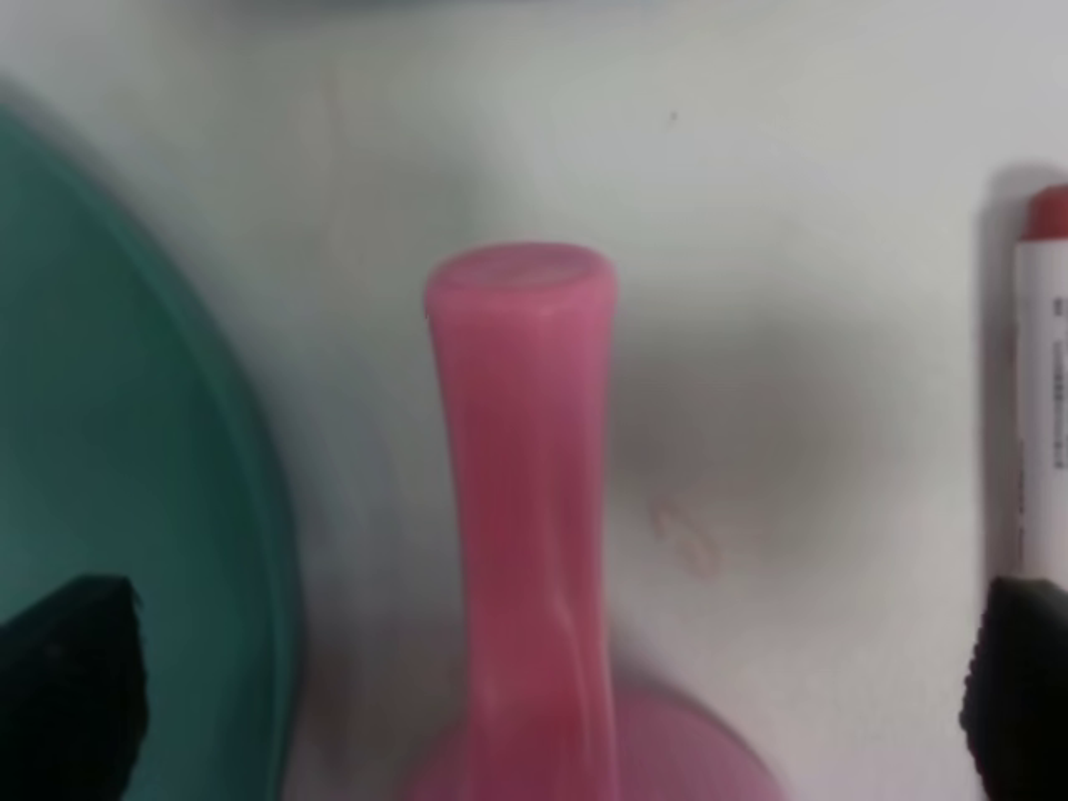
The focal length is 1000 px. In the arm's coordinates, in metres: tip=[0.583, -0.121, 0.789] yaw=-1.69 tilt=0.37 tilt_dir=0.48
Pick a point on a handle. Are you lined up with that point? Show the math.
Handle: pixel (526, 501)
Where the gripper would land: (569, 664)
Error right in the picture ≈ -0.002 m
Error up in the picture ≈ 0.022 m
Picture right, in the arm's axes = (cos(yaw), sin(yaw)) = (cos(-1.69), sin(-1.69)) = (-0.119, -0.993)
Picture up, in the arm's axes = (-sin(yaw), cos(yaw)) = (0.993, -0.119)
Move = error right · picture right + error up · picture up = -0.002 · (-0.119, -0.993) + 0.022 · (0.993, -0.119) = (0.022, -0.001) m
New position = tip + move = (0.583, -0.121) + (0.022, -0.001) = (0.605, -0.122) m
Distance to move = √(0.022² + (-0.001)²) = 0.022 m
Lined up (within 0.02 m)? 0.022 ≥ 0.02, so no
